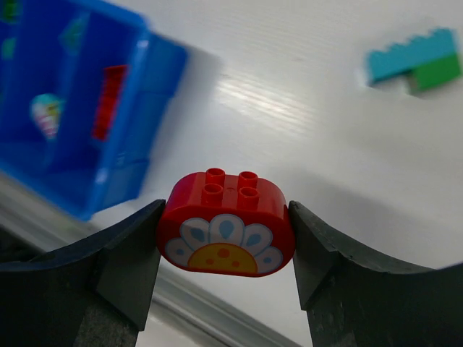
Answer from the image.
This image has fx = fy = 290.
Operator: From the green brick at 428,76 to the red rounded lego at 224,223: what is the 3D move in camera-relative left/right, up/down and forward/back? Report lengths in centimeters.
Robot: left: 15.8; down: 9.8; back: 10.7
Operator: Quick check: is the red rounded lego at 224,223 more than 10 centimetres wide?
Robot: No
